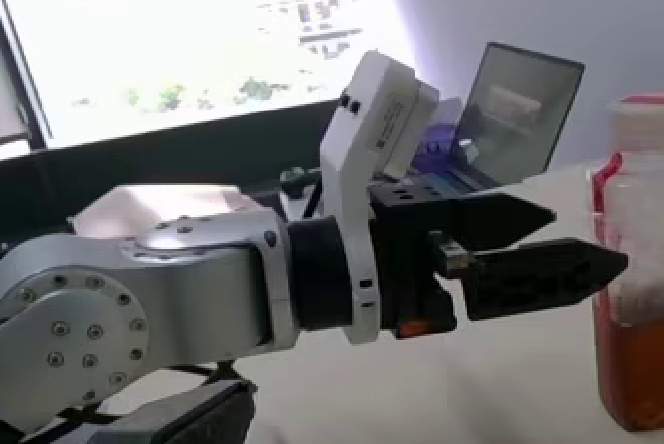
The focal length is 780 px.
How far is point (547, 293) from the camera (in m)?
0.338
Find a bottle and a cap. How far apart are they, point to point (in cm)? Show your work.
Bottle: pixel (657, 196), depth ≈ 34.9 cm
Cap: pixel (649, 122), depth ≈ 34.5 cm
Difference in the image plane ≈ 3.3 cm
Depth difference = 34.9 - 34.5 = 0.4 cm
Straight-line distance = √(difference in the image plane² + depth difference²) = √(3.3² + 0.4²) = 3.3 cm
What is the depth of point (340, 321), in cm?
33.7
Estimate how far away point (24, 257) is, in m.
0.282
